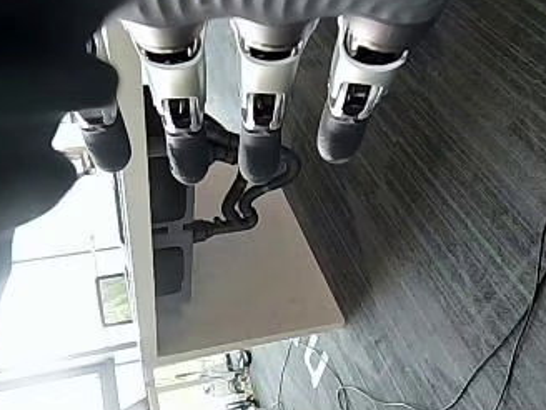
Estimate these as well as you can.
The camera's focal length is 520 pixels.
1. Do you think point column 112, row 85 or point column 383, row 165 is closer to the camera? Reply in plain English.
Looking at point column 112, row 85 and point column 383, row 165, the camera sits closer to point column 112, row 85.
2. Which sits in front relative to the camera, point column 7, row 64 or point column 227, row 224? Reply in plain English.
For point column 7, row 64 versus point column 227, row 224, closer to the camera is point column 7, row 64.
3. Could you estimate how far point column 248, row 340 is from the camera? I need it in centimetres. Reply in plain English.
From where the picture was taken, point column 248, row 340 is about 169.1 cm away.
